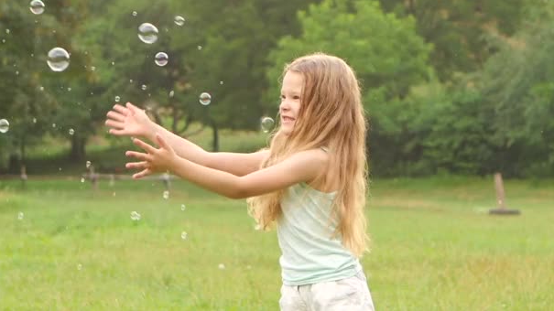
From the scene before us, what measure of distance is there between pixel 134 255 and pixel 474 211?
68.8 ft

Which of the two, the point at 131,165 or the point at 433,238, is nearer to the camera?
the point at 131,165

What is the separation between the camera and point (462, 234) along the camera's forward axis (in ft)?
59.6

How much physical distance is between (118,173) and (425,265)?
4931 centimetres

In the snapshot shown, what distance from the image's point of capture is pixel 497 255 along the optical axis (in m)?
12.9

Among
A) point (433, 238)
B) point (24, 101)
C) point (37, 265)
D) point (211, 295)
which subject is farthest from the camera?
point (24, 101)

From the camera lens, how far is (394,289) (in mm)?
9493

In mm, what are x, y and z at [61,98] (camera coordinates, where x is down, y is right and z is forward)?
(-2980, -11205, 58245)

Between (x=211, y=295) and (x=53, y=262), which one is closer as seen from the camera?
(x=211, y=295)

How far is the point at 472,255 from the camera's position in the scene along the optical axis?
12892mm

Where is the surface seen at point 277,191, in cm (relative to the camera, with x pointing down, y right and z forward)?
(15, 0, 462)

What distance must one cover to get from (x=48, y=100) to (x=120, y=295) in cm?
2884

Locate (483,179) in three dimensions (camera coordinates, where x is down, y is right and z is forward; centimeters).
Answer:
(106, 900, 4866)

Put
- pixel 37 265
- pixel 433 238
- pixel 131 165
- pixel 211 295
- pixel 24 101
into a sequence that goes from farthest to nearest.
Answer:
pixel 24 101
pixel 433 238
pixel 37 265
pixel 211 295
pixel 131 165

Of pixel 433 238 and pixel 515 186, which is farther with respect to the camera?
pixel 515 186

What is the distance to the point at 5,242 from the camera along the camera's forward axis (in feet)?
44.4

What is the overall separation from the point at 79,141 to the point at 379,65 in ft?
79.1

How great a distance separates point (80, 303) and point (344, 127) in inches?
164

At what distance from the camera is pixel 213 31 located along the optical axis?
177 ft

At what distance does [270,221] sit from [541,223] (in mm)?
19896

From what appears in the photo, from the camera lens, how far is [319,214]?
15.0 feet

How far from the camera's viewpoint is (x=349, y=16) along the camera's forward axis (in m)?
47.6

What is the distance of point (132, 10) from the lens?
6487 centimetres
